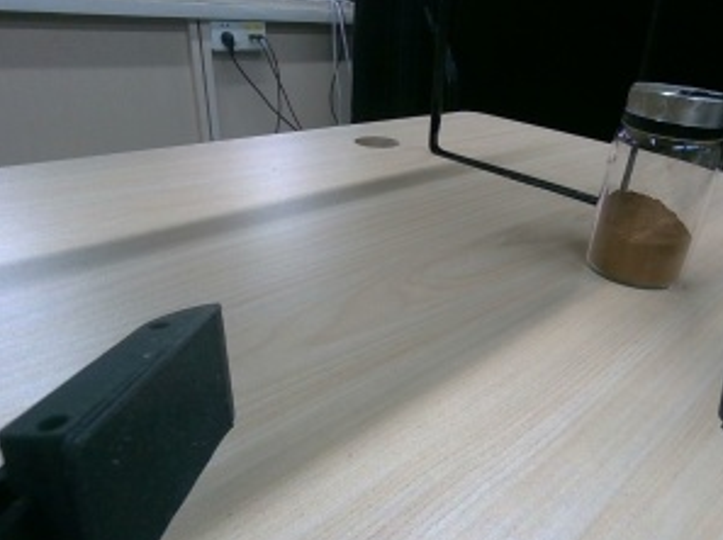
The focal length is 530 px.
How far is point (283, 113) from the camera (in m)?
1.796
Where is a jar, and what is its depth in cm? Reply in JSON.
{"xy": [668, 154], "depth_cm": 27.4}
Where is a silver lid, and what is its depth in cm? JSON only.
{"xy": [675, 105], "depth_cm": 26.1}
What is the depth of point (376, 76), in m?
1.567
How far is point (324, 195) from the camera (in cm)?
40.7
